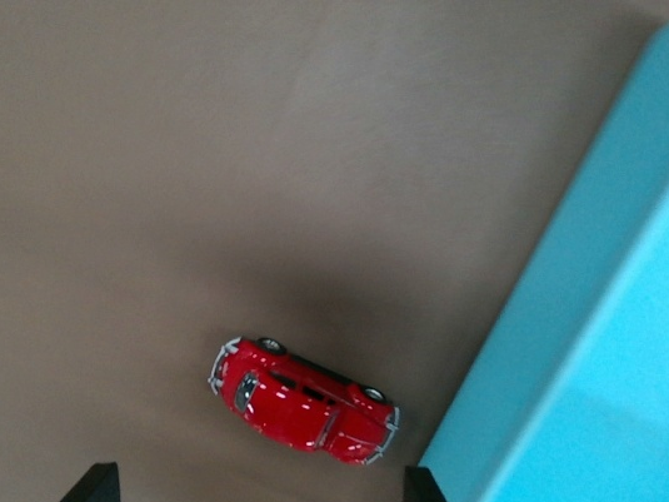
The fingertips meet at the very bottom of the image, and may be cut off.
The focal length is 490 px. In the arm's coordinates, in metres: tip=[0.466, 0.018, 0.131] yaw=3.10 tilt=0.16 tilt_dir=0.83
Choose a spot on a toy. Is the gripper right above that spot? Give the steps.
Toy: pixel (299, 403)
Going straight down, the gripper lands at: (301, 347)
Gap right in the picture ≈ 0.002 m
Gap up in the picture ≈ -0.020 m
Picture right, in the arm's axes = (cos(yaw), sin(yaw)) = (cos(3.10), sin(3.10)) = (-0.999, 0.042)
Picture up, in the arm's axes = (-sin(yaw), cos(yaw)) = (-0.042, -0.999)
Move = gap right × picture right + gap up × picture up = 0.002 × (-0.999, 0.042) + (-0.020) × (-0.042, -0.999) = (-0.001, 0.020) m
Goal = tip + move = (0.466, 0.018) + (-0.001, 0.020) = (0.465, 0.038) m
Distance to move = √((-0.001)² + 0.020²) = 0.02002 m
Lined up (within 0.02 m)? 0.02002 ≥ 0.02, so no
